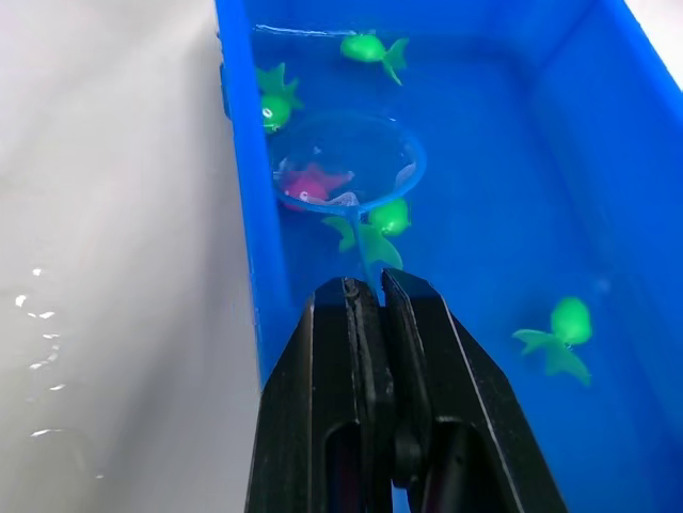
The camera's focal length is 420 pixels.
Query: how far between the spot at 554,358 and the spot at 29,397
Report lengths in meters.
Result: They're about 0.21 m apart.
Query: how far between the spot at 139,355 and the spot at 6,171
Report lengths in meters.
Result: They're about 0.11 m apart.
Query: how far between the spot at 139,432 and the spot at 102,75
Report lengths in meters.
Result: They're about 0.18 m apart.
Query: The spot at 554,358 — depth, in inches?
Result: Looks like 7 in.
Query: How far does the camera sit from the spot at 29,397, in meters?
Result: Its depth is about 0.16 m.
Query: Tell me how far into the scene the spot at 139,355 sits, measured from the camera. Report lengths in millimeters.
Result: Approximately 170 mm.
